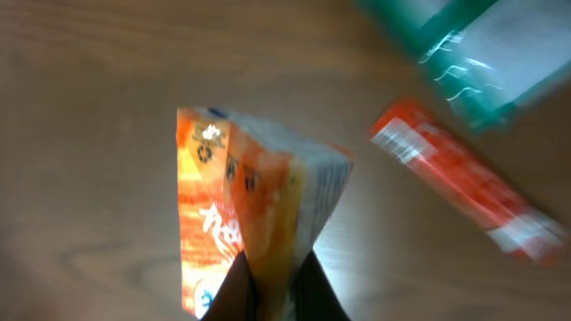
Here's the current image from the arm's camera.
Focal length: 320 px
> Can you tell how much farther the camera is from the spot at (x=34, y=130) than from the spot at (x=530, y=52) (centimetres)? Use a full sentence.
From the viewpoint, the spot at (x=34, y=130) is farther than the spot at (x=530, y=52) by approximately 11.1 cm.
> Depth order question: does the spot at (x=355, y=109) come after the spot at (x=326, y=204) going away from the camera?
yes
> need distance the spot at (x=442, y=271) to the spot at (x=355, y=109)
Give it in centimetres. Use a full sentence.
From the spot at (x=442, y=271) to the spot at (x=355, y=109) it is 15.7 cm.
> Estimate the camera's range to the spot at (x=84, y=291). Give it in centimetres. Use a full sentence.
The depth of the spot at (x=84, y=291) is 36.6 cm.
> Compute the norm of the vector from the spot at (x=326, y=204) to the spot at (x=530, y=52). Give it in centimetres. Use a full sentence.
The 3D distance between the spot at (x=326, y=204) and the spot at (x=530, y=52) comes to 21.6 cm.
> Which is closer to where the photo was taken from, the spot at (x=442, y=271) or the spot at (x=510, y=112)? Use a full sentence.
Of the two, the spot at (x=442, y=271) and the spot at (x=510, y=112), the one nearest the camera is the spot at (x=510, y=112).
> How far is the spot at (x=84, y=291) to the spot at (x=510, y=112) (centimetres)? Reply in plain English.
Straight-line distance, the spot at (x=84, y=291) to the spot at (x=510, y=112): 46.3 cm.
